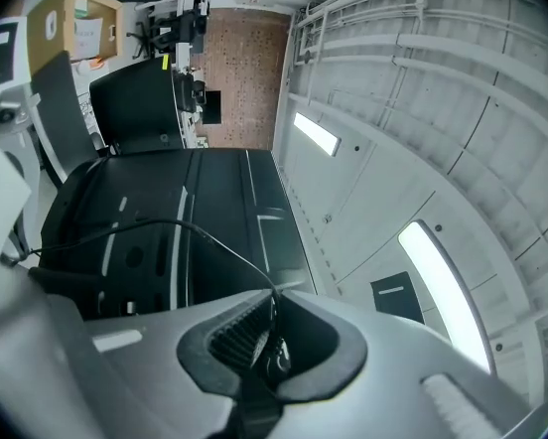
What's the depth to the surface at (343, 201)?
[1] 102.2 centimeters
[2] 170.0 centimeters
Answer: [2] 170.0 centimeters
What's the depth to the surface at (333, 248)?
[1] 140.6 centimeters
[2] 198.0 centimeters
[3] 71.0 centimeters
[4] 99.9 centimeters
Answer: [2] 198.0 centimeters
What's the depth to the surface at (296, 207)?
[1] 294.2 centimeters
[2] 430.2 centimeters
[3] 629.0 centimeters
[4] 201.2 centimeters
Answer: [1] 294.2 centimeters
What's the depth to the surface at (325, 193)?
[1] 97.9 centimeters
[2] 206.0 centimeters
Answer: [2] 206.0 centimeters
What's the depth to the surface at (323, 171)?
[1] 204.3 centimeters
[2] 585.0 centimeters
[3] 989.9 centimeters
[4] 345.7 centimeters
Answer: [1] 204.3 centimeters
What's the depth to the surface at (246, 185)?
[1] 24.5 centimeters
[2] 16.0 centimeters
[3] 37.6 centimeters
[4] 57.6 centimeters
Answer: [3] 37.6 centimeters
